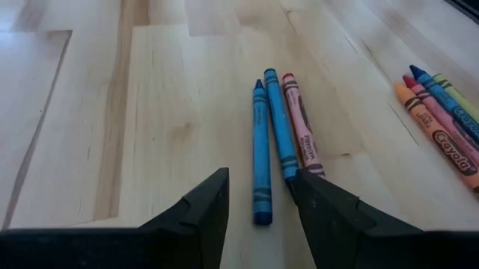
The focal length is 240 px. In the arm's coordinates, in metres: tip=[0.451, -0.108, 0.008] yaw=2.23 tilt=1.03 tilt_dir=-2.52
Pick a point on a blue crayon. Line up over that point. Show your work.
Blue crayon: pixel (262, 185)
Where the gripper would land: (262, 183)
Error right in the picture ~ -0.001 m
Error up in the picture ~ -0.001 m
Picture right, in the arm's axes = (cos(yaw), sin(yaw)) = (cos(2.23), sin(2.23)) = (-0.612, 0.790)
Picture up, in the arm's axes = (-sin(yaw), cos(yaw)) = (-0.790, -0.612)
Move = error right * picture right + error up * picture up = -0.001 * (-0.612, 0.790) + (-0.001) * (-0.790, -0.612) = (0.001, 0.000) m
Target = tip + move = (0.451, -0.108) + (0.001, 0.000) = (0.452, -0.108) m
Length of the move = sqrt(0.001**2 + 0.000**2) = 0.001 m
Lined up to begin with (within 0.02 m)? 0.001 < 0.02, so yes
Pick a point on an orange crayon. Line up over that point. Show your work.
Orange crayon: pixel (435, 131)
Where the gripper would land: (262, 183)
Error right in the picture ~ 0.104 m
Error up in the picture ~ 0.038 m
Picture right, in the arm's axes = (cos(yaw), sin(yaw)) = (cos(2.23), sin(2.23)) = (-0.612, 0.790)
Picture up, in the arm's axes = (-sin(yaw), cos(yaw)) = (-0.790, -0.612)
Move = error right * picture right + error up * picture up = 0.104 * (-0.612, 0.790) + 0.038 * (-0.790, -0.612) = (-0.094, 0.059) m
Target = tip + move = (0.451, -0.108) + (-0.094, 0.059) = (0.357, -0.049) m
Length of the move = sqrt((-0.094)**2 + 0.059**2) = 0.111 m
Lined up to begin with (within 0.02 m)? 0.111 >= 0.02, so no
